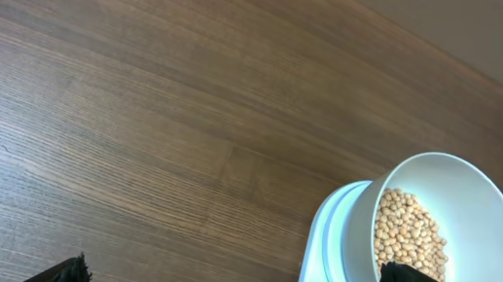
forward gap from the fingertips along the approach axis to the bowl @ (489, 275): 14 centimetres
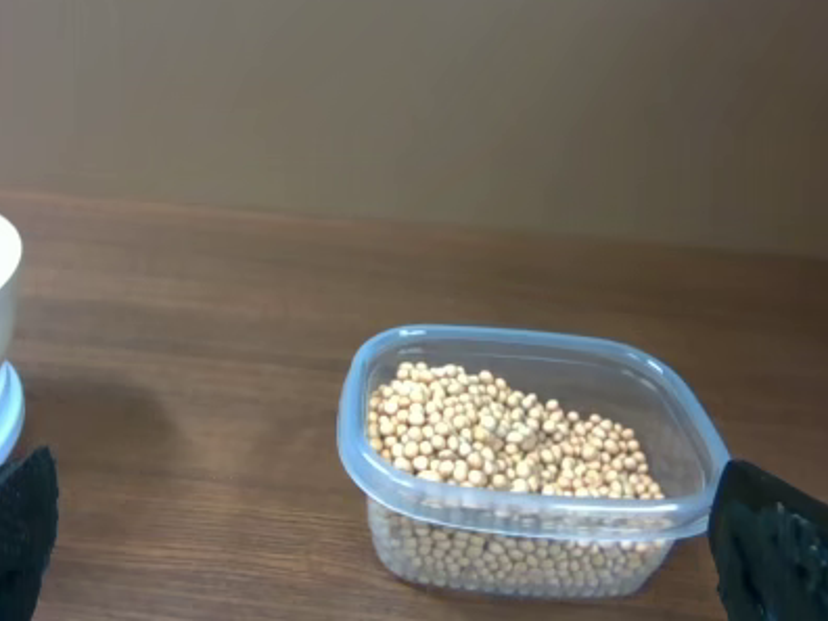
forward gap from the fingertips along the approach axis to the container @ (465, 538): 12 centimetres
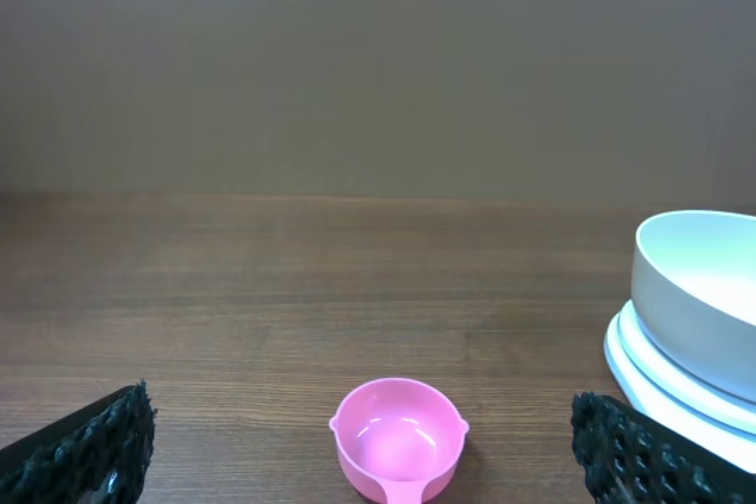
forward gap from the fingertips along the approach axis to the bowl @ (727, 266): 25 centimetres
